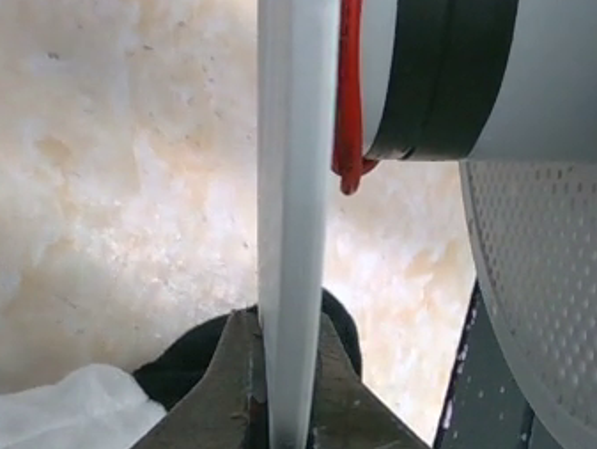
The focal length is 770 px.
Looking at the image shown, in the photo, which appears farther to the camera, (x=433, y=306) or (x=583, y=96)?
(x=433, y=306)

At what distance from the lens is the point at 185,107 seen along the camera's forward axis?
1.513 feet

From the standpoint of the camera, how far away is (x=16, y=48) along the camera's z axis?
0.426 meters

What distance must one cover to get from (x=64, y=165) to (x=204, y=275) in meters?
0.099

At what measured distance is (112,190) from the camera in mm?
427

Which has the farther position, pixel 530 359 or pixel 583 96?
pixel 530 359

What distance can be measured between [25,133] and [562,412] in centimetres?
34.2

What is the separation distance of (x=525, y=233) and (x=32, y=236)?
0.298 meters

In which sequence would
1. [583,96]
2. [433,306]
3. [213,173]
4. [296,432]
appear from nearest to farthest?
[296,432]
[583,96]
[213,173]
[433,306]

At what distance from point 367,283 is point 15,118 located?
9.02 inches

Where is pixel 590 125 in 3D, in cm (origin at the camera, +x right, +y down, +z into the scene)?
(5.1, -1.7, 13.4)

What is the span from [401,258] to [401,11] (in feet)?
1.254

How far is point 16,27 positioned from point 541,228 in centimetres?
35.5

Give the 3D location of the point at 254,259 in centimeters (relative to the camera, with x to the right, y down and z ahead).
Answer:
(-2.6, 2.1, 45.1)

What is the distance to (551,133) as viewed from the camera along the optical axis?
5.39 inches

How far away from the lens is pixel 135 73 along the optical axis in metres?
0.453

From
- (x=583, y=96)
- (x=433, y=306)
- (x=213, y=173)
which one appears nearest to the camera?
(x=583, y=96)

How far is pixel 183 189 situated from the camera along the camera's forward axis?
0.446m

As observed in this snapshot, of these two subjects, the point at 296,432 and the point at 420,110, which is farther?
the point at 420,110

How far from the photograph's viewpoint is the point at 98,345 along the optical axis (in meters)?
0.401

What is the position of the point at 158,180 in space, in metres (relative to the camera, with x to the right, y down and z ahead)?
(-0.081, -0.025, 0.440)

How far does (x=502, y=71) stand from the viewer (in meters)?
0.128

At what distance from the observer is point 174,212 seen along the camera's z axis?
0.440 meters
